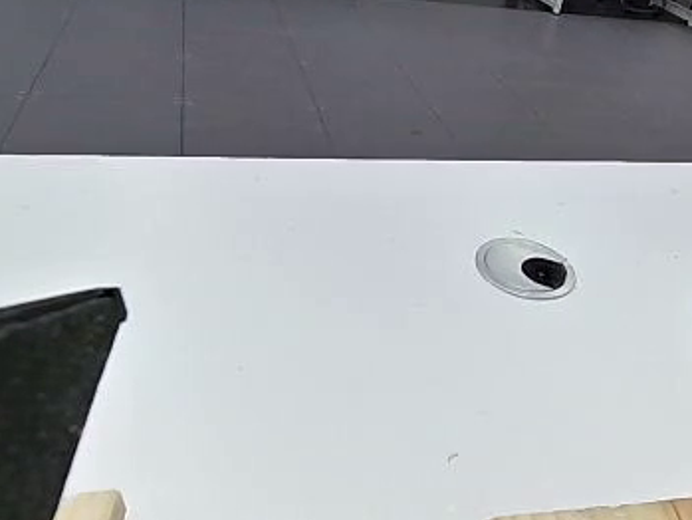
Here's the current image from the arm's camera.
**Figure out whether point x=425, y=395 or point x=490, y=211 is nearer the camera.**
That's point x=425, y=395.

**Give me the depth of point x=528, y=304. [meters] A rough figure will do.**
I'd say 0.32 metres.

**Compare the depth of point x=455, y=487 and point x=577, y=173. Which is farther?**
It would be point x=577, y=173.

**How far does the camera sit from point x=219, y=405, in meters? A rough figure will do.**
About 0.25 metres from the camera.

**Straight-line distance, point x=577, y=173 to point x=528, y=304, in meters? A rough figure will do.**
Somewhere around 0.20 metres.

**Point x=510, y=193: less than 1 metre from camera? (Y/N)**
Y

